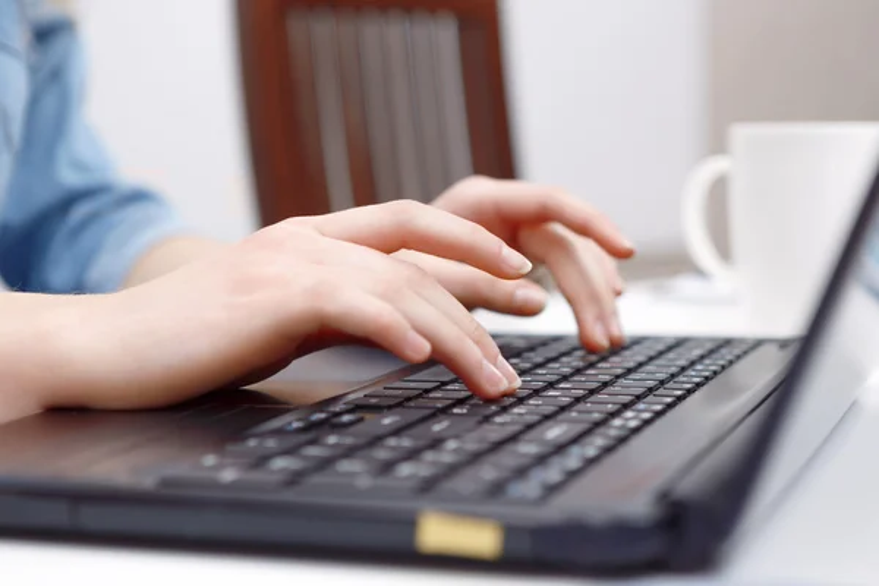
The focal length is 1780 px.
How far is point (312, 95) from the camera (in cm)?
125.4
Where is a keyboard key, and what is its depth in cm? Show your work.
Location: (226, 479)
Edges: (160, 478), (290, 479)
Apparent size = sqrt((290 - 160)**2 + (479 - 478)**2) = 130 px
Physical size ~ 3.6 cm
Distance from the camera = focal length * physical size / apparent size = 1780 * 3.6 / 130 = 49.3 cm
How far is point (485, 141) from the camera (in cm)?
137.7
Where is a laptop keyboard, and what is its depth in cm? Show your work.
Location: (468, 425)
Edges: (164, 487), (753, 346)
Apparent size = sqrt((753 - 164)**2 + (487 - 346)**2) = 606 px
Physical size ~ 18.2 cm
Distance from the camera = focal length * physical size / apparent size = 1780 * 18.2 / 606 = 53.5 cm
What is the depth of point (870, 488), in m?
0.528
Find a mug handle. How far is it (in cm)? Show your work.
Location: (699, 217)
Edges: (703, 160), (709, 276)
Apparent size = sqrt((709 - 703)**2 + (276 - 160)**2) = 116 px
Physical size ~ 6.6 cm
Distance from the camera = focal length * physical size / apparent size = 1780 * 6.6 / 116 = 101.3 cm
